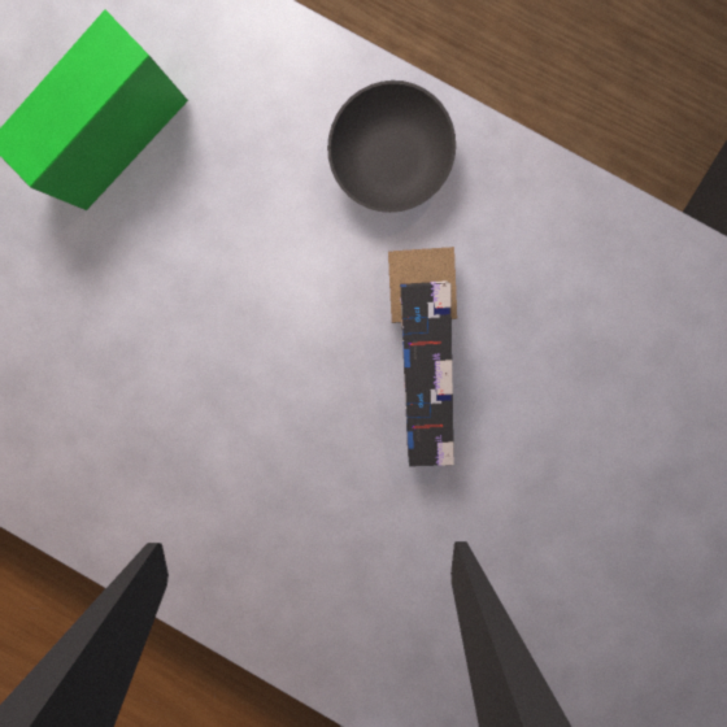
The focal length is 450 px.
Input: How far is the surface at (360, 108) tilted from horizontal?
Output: 49°
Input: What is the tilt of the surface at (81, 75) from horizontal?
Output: 0°
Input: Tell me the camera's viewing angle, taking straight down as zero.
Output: 5°
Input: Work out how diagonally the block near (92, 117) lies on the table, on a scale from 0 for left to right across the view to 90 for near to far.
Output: 44°
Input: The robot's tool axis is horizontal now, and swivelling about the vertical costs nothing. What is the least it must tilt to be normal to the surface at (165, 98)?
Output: 0°
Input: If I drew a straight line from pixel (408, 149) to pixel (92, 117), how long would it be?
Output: 26.6 cm
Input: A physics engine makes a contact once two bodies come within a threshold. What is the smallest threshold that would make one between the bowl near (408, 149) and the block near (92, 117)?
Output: 14.5 cm
